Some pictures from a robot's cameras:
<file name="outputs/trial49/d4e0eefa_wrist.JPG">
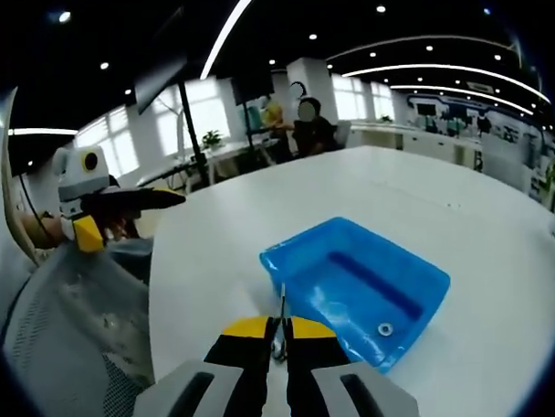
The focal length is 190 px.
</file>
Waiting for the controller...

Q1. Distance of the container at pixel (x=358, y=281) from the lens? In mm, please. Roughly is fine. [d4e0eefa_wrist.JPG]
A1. Looks like 204 millimeters.

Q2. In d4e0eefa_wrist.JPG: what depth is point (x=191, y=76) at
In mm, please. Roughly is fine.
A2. I'd say 3293 millimeters.

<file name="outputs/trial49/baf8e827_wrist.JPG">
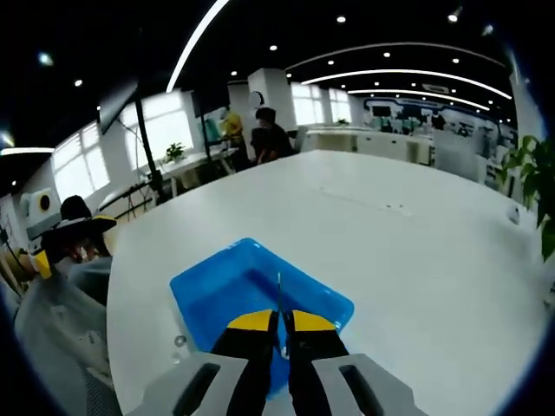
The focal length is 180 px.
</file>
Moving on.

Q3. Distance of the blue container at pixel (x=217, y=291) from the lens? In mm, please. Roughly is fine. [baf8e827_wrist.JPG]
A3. 227 millimeters or so.

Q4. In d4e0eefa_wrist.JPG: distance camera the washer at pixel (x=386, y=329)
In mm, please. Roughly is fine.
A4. 137 millimeters.

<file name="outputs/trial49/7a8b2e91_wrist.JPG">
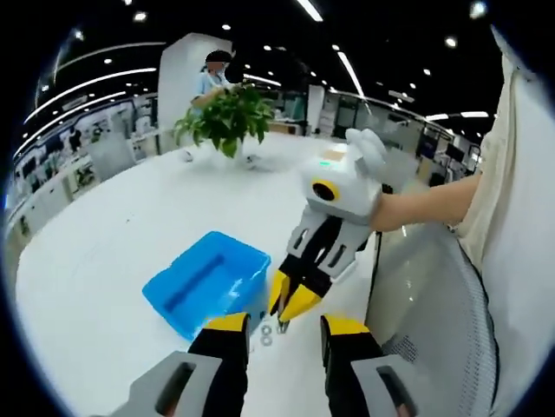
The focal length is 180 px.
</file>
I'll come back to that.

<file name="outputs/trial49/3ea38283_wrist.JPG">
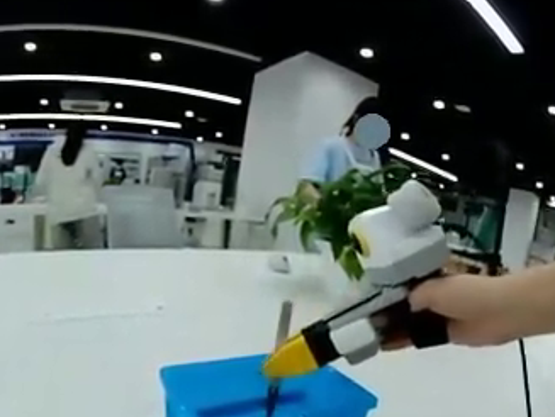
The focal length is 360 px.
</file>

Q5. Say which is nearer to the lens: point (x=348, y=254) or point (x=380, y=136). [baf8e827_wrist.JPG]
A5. I'd say point (x=348, y=254).

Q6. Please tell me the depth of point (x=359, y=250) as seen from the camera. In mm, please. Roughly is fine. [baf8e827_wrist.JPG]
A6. Point (x=359, y=250) sits about 266 millimeters away.

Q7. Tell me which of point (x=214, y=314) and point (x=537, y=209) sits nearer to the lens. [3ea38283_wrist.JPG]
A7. It's point (x=214, y=314).

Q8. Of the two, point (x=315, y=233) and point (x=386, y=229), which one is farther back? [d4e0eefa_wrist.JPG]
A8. My answer is point (x=386, y=229).

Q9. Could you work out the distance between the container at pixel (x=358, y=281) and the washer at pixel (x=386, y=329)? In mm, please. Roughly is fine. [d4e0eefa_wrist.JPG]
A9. roughly 73 millimeters

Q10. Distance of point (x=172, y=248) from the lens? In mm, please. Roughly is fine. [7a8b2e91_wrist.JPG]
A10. Close to 319 millimeters.

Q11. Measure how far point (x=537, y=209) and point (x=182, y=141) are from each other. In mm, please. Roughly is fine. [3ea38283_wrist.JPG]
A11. That's roughly 5283 millimeters.

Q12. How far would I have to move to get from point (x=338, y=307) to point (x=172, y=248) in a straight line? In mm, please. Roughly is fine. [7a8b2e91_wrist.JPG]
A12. ~331 millimeters

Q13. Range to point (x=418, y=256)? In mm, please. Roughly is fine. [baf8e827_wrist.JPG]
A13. Roughly 226 millimeters.

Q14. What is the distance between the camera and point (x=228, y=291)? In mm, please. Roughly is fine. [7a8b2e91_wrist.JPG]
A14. Its depth is about 266 millimeters.

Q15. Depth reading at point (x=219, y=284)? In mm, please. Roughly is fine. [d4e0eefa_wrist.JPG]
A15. I'd estimate 241 millimeters.

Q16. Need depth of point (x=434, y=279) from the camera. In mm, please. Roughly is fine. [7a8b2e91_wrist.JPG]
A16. Roughly 209 millimeters from the viewpoint.

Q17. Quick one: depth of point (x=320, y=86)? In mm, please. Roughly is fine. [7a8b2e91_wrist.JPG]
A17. Roughly 4090 millimeters from the viewpoint.

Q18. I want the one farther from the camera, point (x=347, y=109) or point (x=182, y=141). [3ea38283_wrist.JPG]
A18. Point (x=182, y=141) lies farther out.

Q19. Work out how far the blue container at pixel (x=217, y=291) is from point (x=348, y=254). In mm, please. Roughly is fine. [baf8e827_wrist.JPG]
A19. 197 millimeters

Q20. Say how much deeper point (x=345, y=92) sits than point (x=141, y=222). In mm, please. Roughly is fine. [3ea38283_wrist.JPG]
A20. Something like 1685 millimeters.

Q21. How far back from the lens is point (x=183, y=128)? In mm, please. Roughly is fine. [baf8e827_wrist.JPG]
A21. Around 3391 millimeters.

